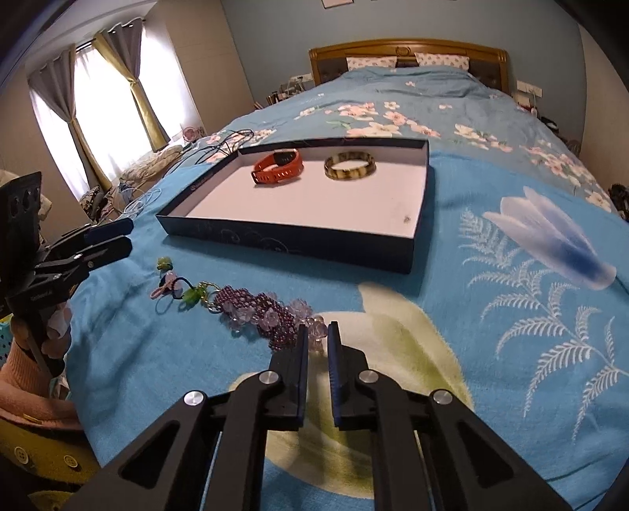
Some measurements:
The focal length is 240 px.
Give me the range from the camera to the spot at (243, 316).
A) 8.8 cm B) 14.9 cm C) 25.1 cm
B

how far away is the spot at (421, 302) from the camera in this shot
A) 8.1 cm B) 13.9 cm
B

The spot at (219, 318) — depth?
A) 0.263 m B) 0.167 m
B

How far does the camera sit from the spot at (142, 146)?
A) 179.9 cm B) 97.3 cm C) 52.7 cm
A

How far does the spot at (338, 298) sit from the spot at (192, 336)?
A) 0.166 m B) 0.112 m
B

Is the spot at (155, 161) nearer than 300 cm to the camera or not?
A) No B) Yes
B

